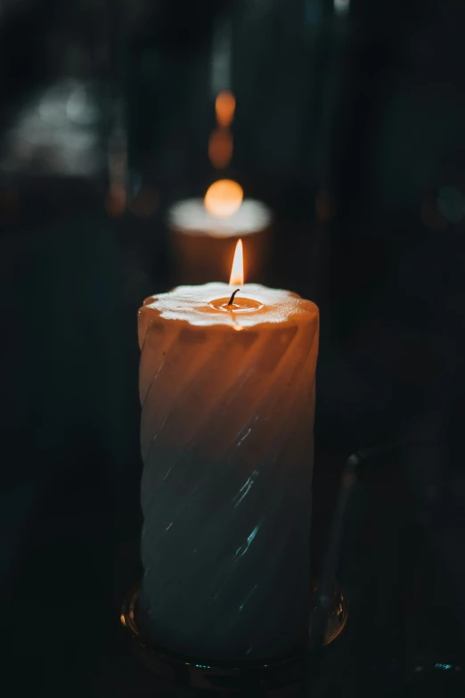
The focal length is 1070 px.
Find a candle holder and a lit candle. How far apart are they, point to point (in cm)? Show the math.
Candle holder: pixel (231, 669), depth ≈ 42.1 cm
Lit candle: pixel (227, 466), depth ≈ 42.0 cm
Difference in the image plane ≈ 8.0 cm
Depth difference = 42.1 − 42.0 = 0.1 cm
Straight-line distance = √(difference in the image plane² + depth difference²) = √(8.0² + 0.1²) = 8.0 cm
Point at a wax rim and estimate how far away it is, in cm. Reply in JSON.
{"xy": [217, 318], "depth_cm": 42.3}
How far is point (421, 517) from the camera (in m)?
0.547
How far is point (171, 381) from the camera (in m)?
0.423
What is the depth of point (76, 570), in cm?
49.7
